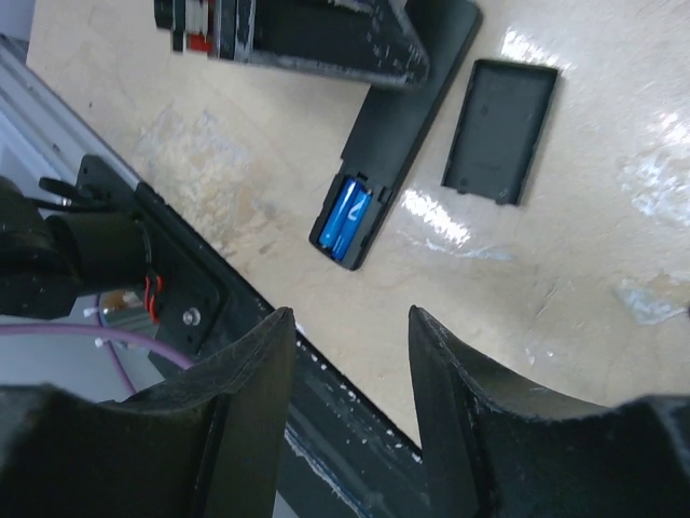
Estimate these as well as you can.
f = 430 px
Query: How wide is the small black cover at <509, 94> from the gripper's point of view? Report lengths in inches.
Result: 1.5 inches.
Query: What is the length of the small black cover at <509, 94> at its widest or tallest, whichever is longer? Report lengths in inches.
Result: 2.4 inches.
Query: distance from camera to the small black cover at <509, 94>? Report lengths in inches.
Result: 7.6 inches.
